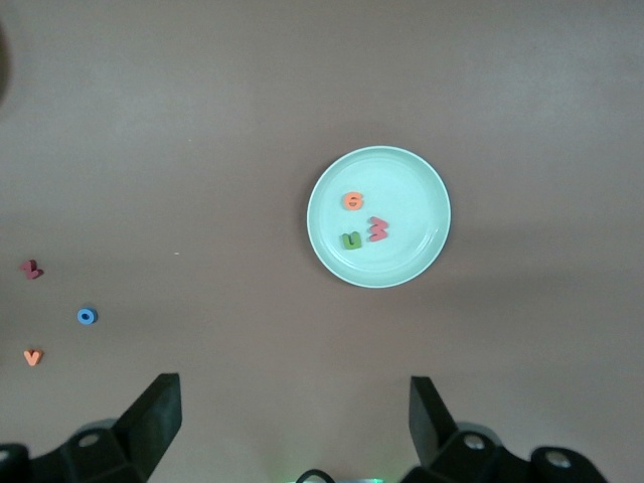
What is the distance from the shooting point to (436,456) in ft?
0.353

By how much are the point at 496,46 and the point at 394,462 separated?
0.659m

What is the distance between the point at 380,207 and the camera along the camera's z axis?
0.554 m

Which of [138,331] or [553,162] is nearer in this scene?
[553,162]

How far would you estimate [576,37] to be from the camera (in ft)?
1.677

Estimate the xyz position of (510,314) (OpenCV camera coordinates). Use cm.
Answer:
(28.8, 11.0, 59.9)

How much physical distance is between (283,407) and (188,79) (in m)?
0.510

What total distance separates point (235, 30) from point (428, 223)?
0.367m

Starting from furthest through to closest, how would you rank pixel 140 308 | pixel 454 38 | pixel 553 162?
pixel 140 308
pixel 553 162
pixel 454 38

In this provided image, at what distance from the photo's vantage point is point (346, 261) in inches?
22.36

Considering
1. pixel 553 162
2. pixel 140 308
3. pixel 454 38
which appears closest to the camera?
pixel 454 38

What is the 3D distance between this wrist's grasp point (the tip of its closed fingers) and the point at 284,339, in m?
0.452

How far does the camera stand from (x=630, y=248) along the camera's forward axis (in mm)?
578

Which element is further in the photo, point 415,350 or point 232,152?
point 415,350

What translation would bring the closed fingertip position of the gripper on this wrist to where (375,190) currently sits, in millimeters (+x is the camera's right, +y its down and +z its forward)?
(83, -133, 384)

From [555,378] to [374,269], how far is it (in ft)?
1.167

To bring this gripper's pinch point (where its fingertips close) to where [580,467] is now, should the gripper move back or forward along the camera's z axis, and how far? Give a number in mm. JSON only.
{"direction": "back", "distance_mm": 71}

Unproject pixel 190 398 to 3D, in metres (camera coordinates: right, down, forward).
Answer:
(-0.216, 0.252, 0.626)

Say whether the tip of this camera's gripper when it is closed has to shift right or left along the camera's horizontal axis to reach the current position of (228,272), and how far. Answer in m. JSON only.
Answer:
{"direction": "left", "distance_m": 0.131}

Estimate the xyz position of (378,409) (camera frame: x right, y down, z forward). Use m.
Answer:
(0.089, 0.271, 0.633)

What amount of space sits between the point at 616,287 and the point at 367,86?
484 millimetres

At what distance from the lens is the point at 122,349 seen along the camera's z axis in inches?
23.78

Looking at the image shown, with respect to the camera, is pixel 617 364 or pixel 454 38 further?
pixel 617 364

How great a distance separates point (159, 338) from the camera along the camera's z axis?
23.66 inches

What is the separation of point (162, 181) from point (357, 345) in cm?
37.8

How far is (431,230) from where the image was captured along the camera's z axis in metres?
0.557

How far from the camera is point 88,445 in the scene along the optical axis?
10.2cm
